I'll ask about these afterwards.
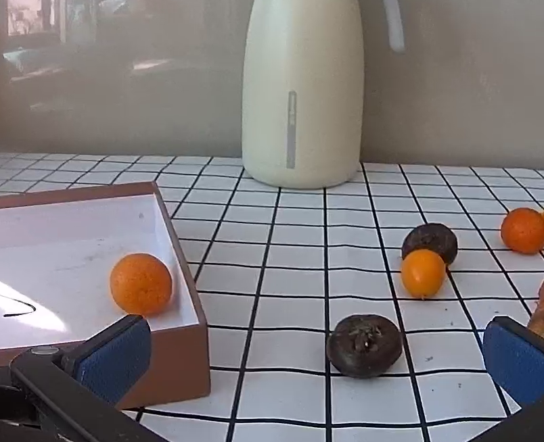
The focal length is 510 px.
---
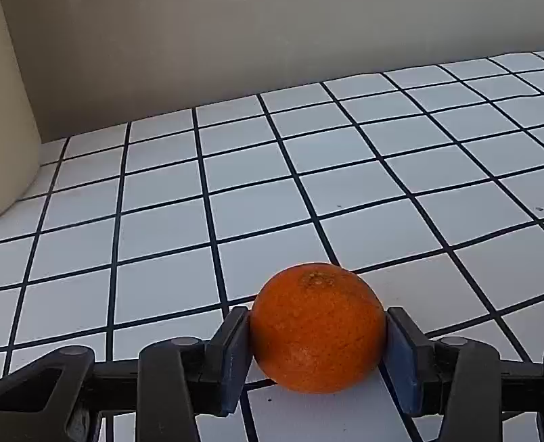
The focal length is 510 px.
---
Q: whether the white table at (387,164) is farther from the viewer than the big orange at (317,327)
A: yes
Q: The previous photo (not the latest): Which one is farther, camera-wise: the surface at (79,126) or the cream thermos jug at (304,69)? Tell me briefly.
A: The surface at (79,126) is the more distant one.
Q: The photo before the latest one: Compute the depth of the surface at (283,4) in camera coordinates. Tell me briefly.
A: Maybe 47.5 cm.
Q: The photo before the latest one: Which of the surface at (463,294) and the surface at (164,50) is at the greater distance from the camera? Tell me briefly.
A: The more distant is the surface at (164,50).
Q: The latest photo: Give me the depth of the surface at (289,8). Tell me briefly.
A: Somewhere near 34.8 cm.
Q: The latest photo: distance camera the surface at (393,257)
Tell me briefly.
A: 20.5 cm.
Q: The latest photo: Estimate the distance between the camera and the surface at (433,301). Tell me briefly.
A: Estimated at 18.3 cm.
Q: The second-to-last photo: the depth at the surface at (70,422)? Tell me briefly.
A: Its depth is about 7.3 cm.
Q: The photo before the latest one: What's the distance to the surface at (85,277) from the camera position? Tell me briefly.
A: I'd say 35.8 cm.
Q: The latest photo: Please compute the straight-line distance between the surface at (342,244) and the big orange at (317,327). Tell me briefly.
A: Looks like 8.8 cm.
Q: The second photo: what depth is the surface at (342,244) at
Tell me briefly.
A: The depth is 21.6 cm.
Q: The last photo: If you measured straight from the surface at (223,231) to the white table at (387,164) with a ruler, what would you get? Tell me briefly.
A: Straight line: 9.4 cm.
